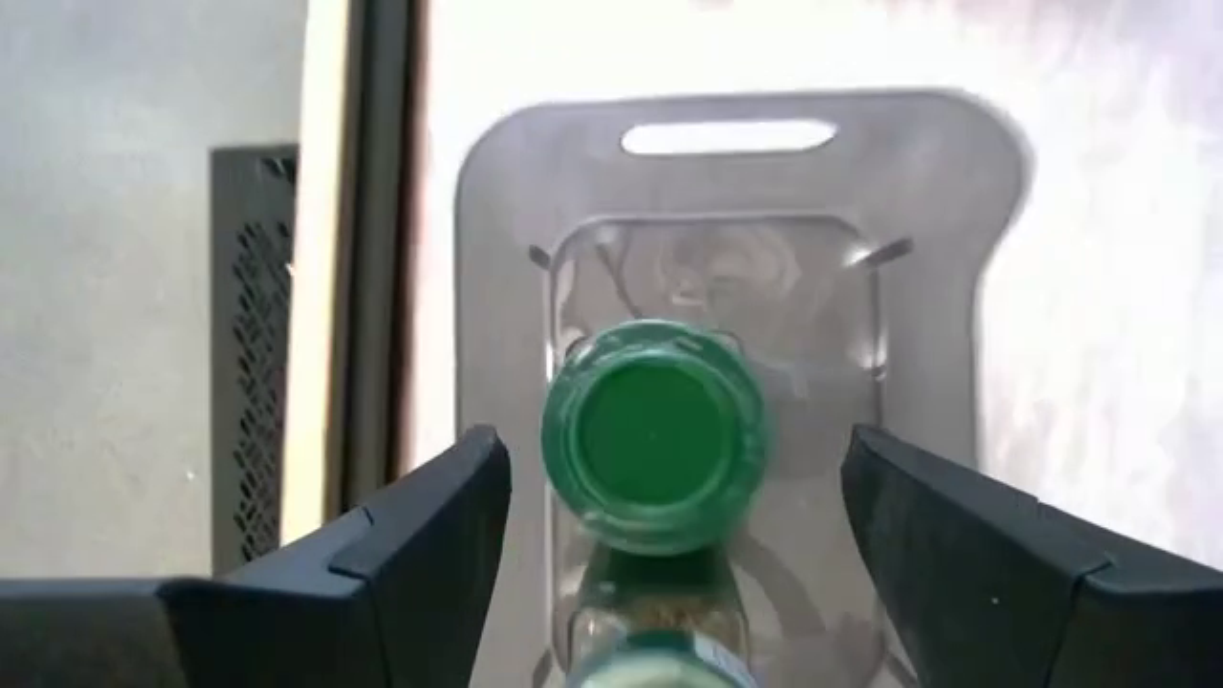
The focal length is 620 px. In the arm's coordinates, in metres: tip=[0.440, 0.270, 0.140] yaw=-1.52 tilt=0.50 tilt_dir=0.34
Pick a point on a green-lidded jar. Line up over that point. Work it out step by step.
Green-lidded jar: at (652, 438)
Where the gripper would land: (676, 456)
Offset right in the image ≈ -0.005 m
Offset up in the image ≈ 0.003 m
Image right, in the arm's axes = (cos(yaw), sin(yaw)) = (cos(-1.52), sin(-1.52)) = (0.051, -0.999)
Image up, in the arm's axes = (-sin(yaw), cos(yaw)) = (0.999, 0.051)
Move = offset right × image right + offset up × image up = -0.005 × (0.051, -0.999) + 0.003 × (0.999, 0.051) = (0.003, 0.005) m
Target = tip + move = (0.440, 0.270) + (0.003, 0.005) = (0.443, 0.275) m
Distance to move = √(0.003² + 0.005²) = 0.006 m
Already lined up (within 0.02 m)? 0.006 < 0.02, so yes
